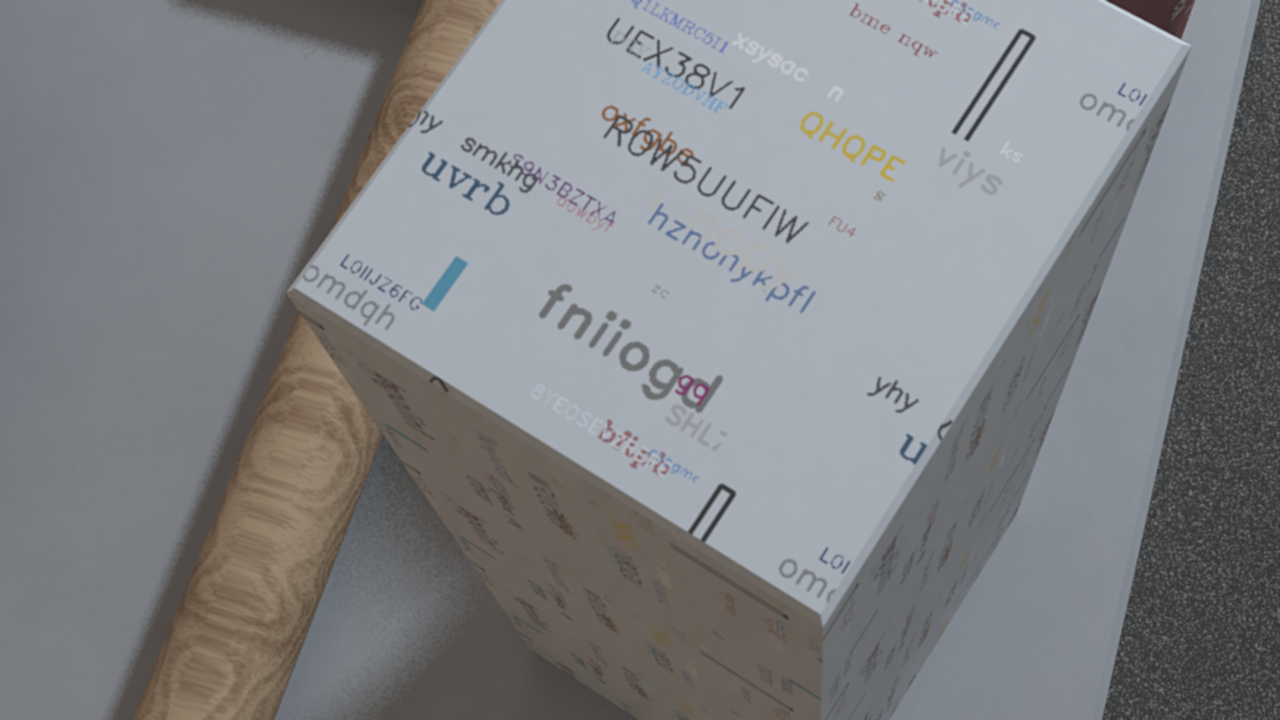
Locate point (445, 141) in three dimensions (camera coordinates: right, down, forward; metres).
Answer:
(-0.021, -0.023, 0.222)

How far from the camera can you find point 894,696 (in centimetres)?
37.1

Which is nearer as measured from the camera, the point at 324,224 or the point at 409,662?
the point at 409,662

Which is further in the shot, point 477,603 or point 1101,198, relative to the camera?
point 477,603

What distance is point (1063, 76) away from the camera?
0.717ft

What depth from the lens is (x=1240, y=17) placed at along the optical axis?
43.9 cm

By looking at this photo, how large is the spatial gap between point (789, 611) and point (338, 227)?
0.204ft

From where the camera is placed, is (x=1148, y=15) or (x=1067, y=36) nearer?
(x=1067, y=36)

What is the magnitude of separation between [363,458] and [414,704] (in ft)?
0.16

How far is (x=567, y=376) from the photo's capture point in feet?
0.70

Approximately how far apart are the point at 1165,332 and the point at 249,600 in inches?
7.38

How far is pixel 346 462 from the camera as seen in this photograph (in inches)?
15.82

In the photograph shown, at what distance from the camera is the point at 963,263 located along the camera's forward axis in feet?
0.70

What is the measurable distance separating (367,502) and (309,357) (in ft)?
0.11

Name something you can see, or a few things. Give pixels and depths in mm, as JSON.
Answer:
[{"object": "box", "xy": [741, 320], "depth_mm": 213}]

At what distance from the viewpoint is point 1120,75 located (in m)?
0.22

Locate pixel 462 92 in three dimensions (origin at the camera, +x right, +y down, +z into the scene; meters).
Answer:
(-0.019, -0.029, 0.224)

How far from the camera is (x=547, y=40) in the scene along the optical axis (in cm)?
22.5
